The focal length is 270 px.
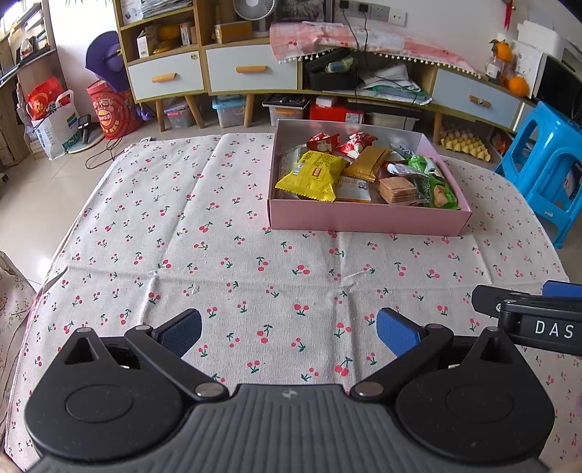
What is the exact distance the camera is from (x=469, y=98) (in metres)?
0.670

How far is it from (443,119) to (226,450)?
3.806ft

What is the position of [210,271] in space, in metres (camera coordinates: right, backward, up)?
(-0.068, -0.226, -0.021)

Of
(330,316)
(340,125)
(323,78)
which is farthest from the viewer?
(323,78)

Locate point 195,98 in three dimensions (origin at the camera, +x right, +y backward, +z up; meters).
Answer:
(-0.350, -0.857, 0.554)

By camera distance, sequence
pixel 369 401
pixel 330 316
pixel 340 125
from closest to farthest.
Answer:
pixel 369 401 → pixel 330 316 → pixel 340 125

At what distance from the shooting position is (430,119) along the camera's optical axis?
849mm

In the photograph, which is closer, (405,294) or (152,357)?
(152,357)

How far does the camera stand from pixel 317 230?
0.833 feet

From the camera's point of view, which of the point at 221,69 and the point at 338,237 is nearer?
the point at 338,237

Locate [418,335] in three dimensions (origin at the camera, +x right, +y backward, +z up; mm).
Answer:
(48, -89, -33)

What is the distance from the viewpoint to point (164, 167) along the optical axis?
0.327 metres

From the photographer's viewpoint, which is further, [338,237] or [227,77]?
[227,77]

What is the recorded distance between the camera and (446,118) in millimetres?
864

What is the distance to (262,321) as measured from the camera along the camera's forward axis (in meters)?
0.198

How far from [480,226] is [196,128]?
1008mm

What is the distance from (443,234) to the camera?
252 millimetres

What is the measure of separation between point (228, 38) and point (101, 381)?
0.922 m

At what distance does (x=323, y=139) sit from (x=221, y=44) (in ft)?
2.205

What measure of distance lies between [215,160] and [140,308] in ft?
0.688

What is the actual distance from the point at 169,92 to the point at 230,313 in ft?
3.055

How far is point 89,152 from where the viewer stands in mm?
941

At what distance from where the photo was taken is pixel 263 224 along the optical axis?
0.850ft
